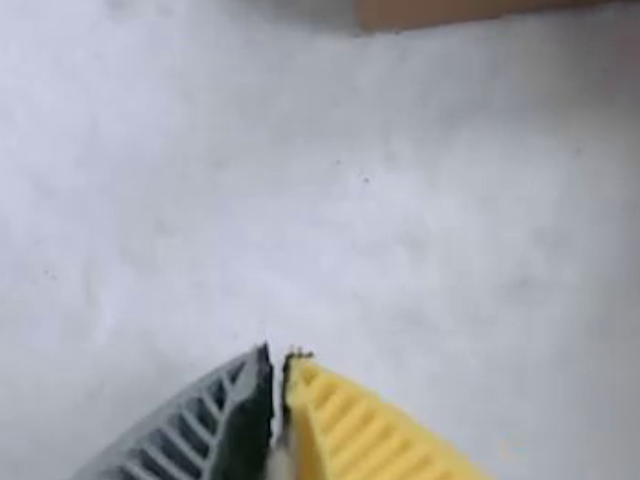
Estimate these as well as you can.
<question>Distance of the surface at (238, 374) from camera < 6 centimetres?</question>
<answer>nope</answer>
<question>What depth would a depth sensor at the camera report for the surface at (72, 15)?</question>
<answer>As far as I can tell, the surface at (72, 15) is 22.1 centimetres from the camera.</answer>
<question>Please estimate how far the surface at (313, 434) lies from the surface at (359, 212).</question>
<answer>The direct distance between the surface at (313, 434) and the surface at (359, 212) works out to 6.9 centimetres.</answer>
